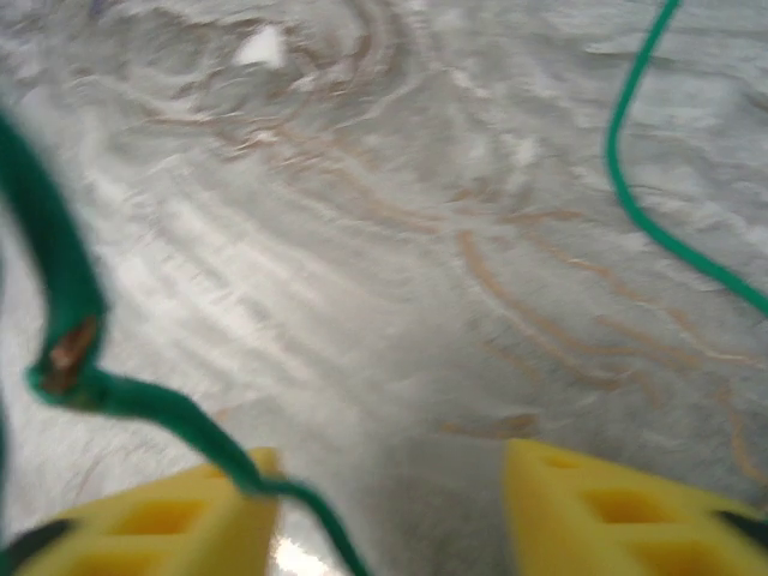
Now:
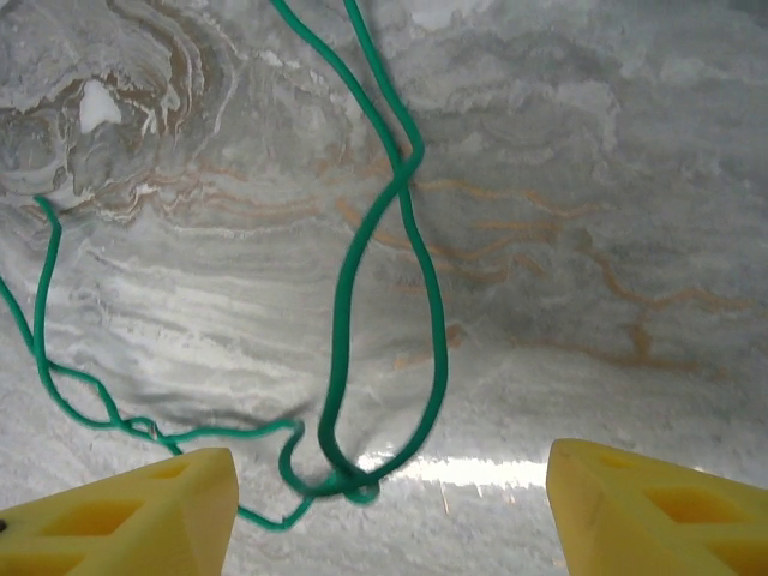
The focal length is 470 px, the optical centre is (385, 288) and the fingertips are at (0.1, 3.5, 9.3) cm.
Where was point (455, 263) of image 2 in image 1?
[564, 350]
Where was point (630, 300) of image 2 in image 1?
[752, 481]
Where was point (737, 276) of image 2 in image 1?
out of view
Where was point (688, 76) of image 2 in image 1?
out of view
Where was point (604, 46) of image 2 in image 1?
out of view
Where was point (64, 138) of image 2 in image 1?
[212, 60]
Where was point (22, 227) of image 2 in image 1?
[118, 118]
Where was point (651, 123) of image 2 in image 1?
out of view
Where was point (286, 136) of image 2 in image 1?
[438, 151]
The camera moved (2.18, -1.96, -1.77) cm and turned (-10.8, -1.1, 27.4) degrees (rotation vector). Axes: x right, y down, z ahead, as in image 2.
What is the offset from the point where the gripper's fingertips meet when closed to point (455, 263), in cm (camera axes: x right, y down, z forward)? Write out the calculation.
Match in image 1: (564, 350)
Lens distortion: small
With the camera's turn undone = (564, 350) rotated by (10.8, 1.1, -27.4) degrees = (564, 171)
Shift in x = 564 − 455 = 109 px
Pixels from centre = 564 − 385 = 179 px
Depth = (focal length × move right − pixels from centre × move ahead) / shift = (470 × 2.18 − 179 × (-1.77)) / 109 = (1024.6 − (-316.83)) / 109 = 1341.43 / 109 = 12.3 cm
Right of the camera = (x − centre x) × depth / focal length = (455 − 385) × 12.3 / 470 = 1.8 cm
Down from the camera = (y − centre y) × depth / focal length = (263 − 288) × 12.3 / 470 = -0.7 cm
Offset = (right, down, depth) − fingertips = (1.8, -0.7, 12.3) − (0.1, 3.5, 9.3) = (1.7, -4.2, 3.0) cm
Between the fingers? no
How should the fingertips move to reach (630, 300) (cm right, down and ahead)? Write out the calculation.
Match in image 1: (752, 481)
Lens distortion: small
With the camera's turn undone = (752, 481) rotated by (10.8, 1.1, -27.4) degrees = (785, 202)
Shift in x = 785 − 630 = 155 px
Pixels from centre = 785 − 385 = 400 px
Depth = (focal length × move right − pixels from centre × move ahead) / shift = (470 × 2.18 − 400 × (-1.77)) / 155 = (1024.6 − (-708)) / 155 = 1732.6 / 155 = 11.2 cm
Right of the camera = (x − centre x) × depth / focal length = (630 − 385) × 11.2 / 470 = 5.8 cm
Down from the camera = (y − centre y) × depth / focal length = (300 − 288) × 11.2 / 470 = 0.3 cm
Offset = (right, down, depth) − fingertips = (5.8, 0.3, 11.2) − (0.1, 3.5, 9.3) = (5.7, -3.2, 1.9) cm
Between the fingers? no
